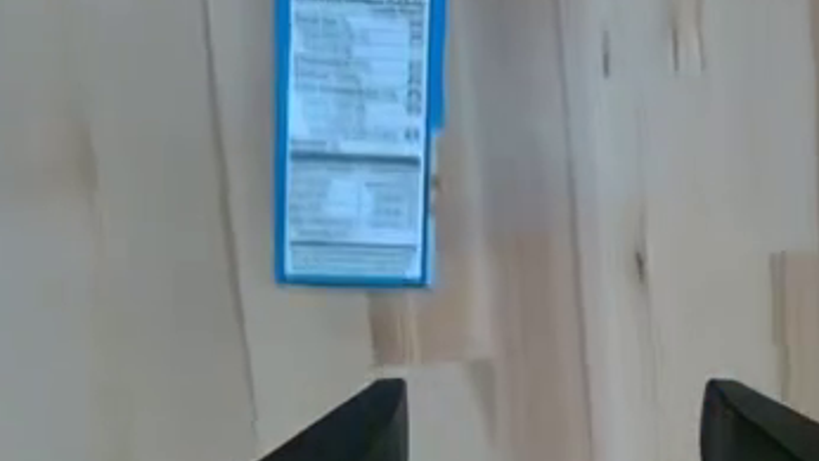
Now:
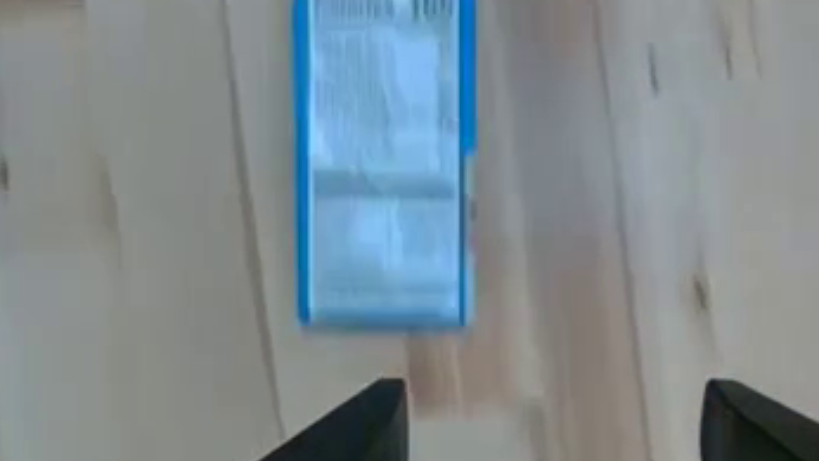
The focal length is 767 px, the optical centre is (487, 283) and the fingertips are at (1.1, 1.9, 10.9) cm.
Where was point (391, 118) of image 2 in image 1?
[364, 92]
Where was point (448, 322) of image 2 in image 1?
[410, 283]
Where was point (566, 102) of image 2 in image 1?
[525, 78]
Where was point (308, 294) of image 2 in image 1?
[285, 259]
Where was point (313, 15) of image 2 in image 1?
out of view
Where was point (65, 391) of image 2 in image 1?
[43, 342]
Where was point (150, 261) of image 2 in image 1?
[127, 218]
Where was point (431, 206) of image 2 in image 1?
[399, 176]
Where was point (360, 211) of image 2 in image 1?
[334, 180]
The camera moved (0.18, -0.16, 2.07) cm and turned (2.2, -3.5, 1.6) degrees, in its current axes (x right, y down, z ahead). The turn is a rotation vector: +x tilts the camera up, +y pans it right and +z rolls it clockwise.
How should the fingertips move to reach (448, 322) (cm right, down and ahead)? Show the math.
Match in image 1: (410, 283)
Lens distortion: small
Corrected for the turn = (410, 283) rotated by (-2.2, 3.5, -1.6) degrees = (457, 314)
Parallax in x = 457 - 448 = 9 px, too small to triangulate
Depth: about 19.5 cm
Right of the camera = (x - centre x) * depth / focal length = (448 - 487) * 19.5 / 767 = -1.0 cm
Down from the camera = (y - centre y) * depth / focal length = (322 - 283) * 19.5 / 767 = 1.0 cm
From the fingertips = (right, down, depth) - fingertips = (-1.0, 1.0, 19.5) - (1.1, 1.9, 10.9) = (-2.1, -0.9, 8.6) cm
Between the fingers? no
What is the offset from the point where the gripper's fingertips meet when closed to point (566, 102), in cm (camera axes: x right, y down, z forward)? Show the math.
Match in image 1: (525, 78)
Lens distortion: small
Corrected for the turn = (525, 78) rotated by (-2.2, 3.5, -1.6) degrees = (566, 107)
Parallax in y = 107 - 102 = 5 px, too small to triangulate
Depth: about 26.1 cm
Right of the camera = (x - centre x) * depth / focal length = (566 - 487) * 26.1 / 767 = 2.7 cm
Down from the camera = (y - centre y) * depth / focal length = (102 - 283) * 26.1 / 767 = -6.2 cm
From the fingertips = (right, down, depth) - fingertips = (2.7, -6.2, 26.1) - (1.1, 1.9, 10.9) = (1.6, -8.1, 15.2) cm
Between the fingers? no
